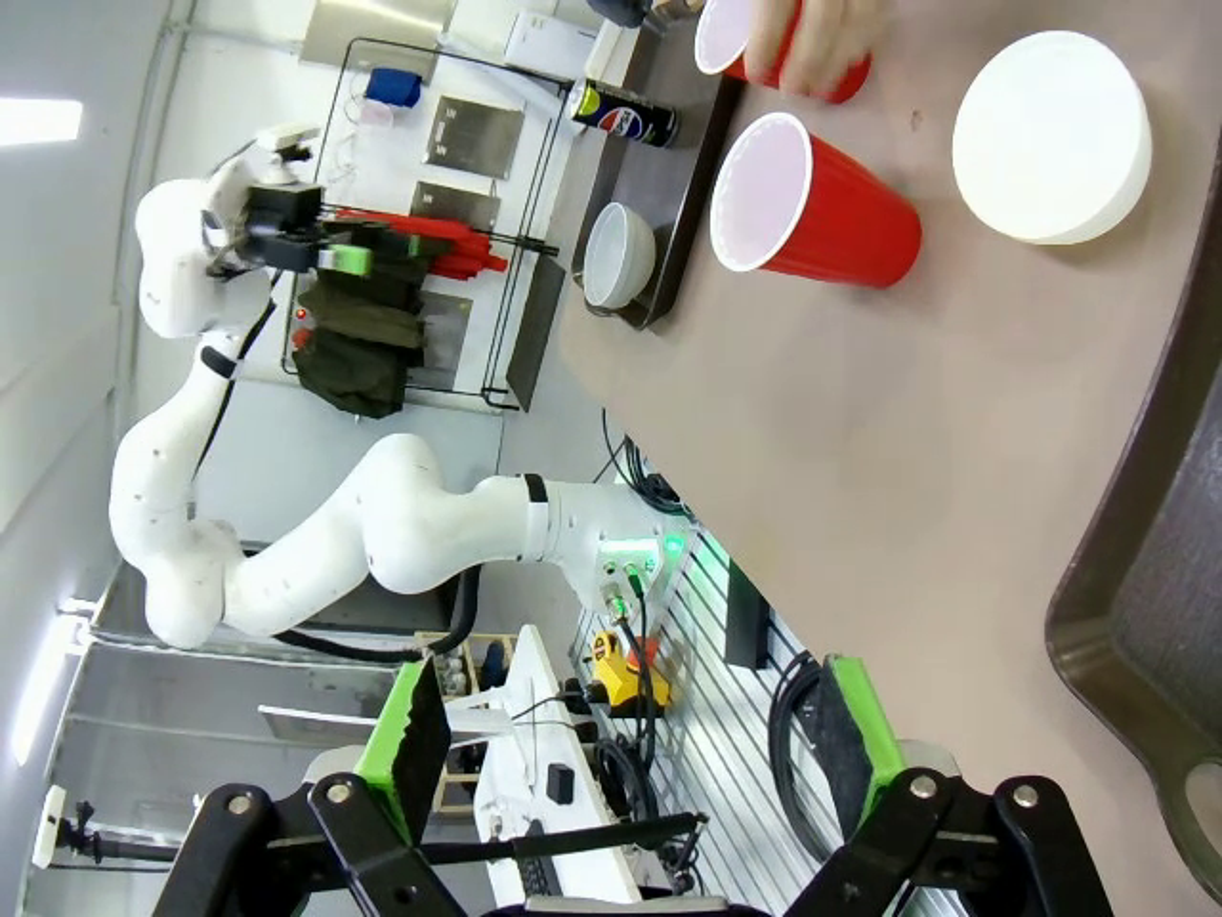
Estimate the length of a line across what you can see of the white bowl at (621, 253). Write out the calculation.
True size ~ 10.4 cm
Opposite edges: (610, 309), (629, 211)
Apparent size = sqrt((629 - 610)**2 + (309 - 211)**2) = 100 px
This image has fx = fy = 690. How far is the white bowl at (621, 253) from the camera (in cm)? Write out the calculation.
Distance from the camera = focal length * true size / apparent size = 690 * 10.4 / 100 = 71.8 cm
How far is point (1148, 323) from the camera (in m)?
0.25
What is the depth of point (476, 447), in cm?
414.8
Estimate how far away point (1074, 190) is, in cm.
23.9
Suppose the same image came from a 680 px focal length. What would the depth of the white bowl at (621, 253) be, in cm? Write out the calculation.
Distance from the camera = focal length * true size / apparent size = 680 * 10.4 / 100 = 70.7 cm
